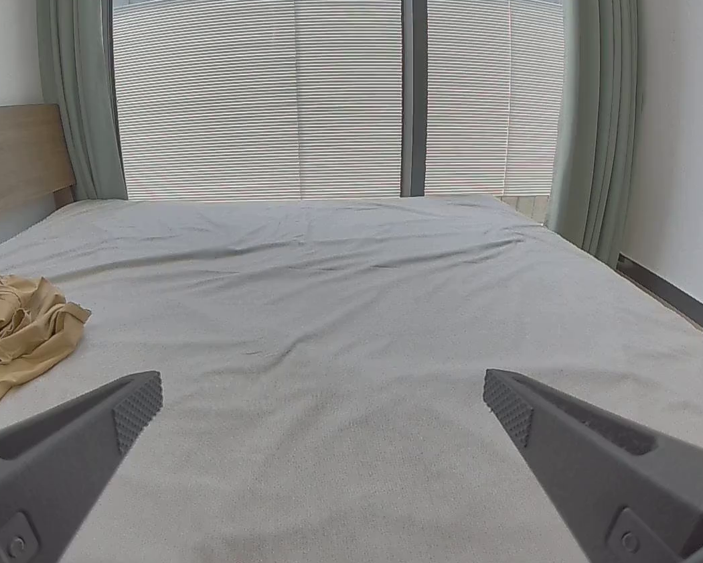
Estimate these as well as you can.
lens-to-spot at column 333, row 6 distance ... 1.2 meters
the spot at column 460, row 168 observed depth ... 1.5 meters
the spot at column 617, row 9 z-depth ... 1.0 meters
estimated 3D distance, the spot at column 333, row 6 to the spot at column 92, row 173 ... 1.4 meters
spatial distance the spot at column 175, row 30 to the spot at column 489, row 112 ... 1.5 meters
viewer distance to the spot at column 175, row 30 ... 1.2 meters
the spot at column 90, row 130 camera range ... 1.2 meters
